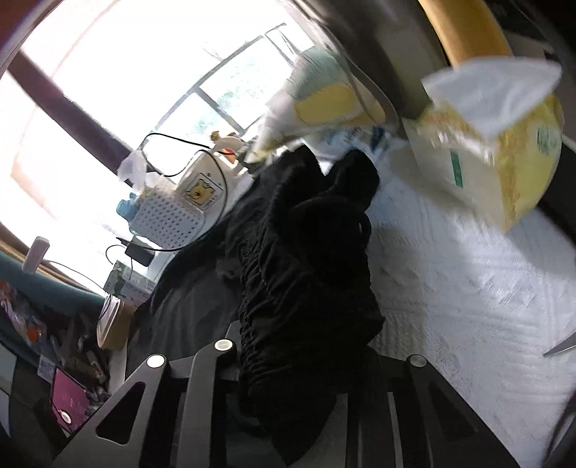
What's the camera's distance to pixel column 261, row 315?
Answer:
83 mm
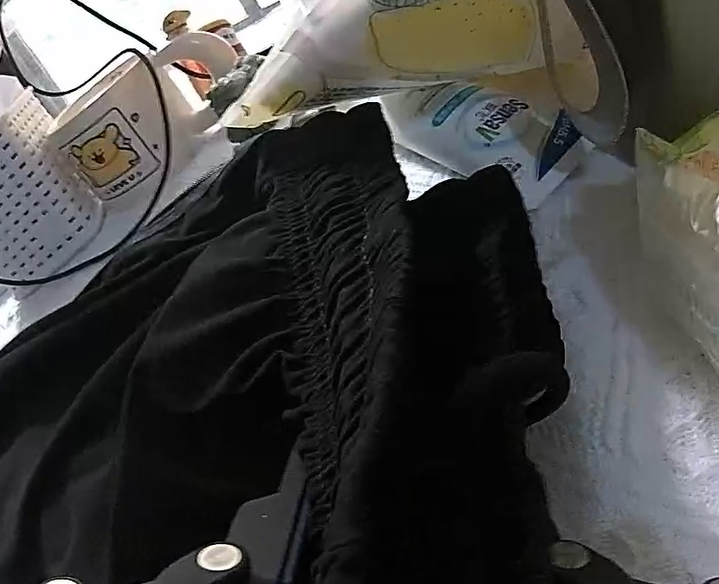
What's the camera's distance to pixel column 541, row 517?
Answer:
82 mm
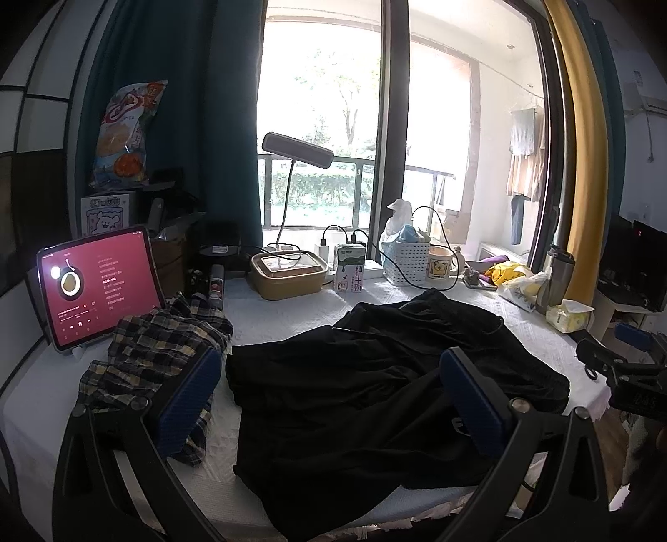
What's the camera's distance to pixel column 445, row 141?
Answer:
1951 mm
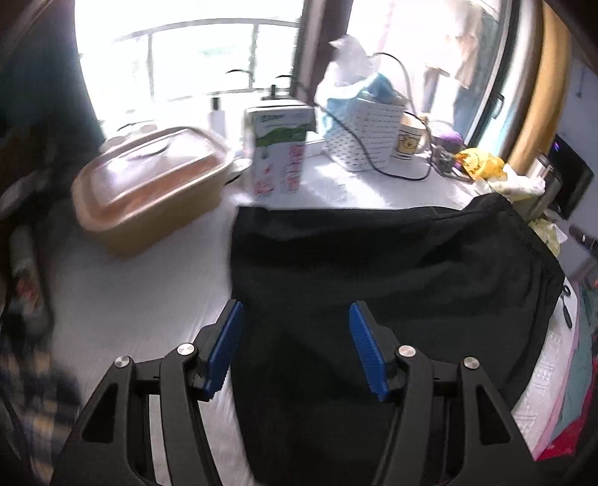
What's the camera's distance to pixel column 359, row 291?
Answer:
186 mm
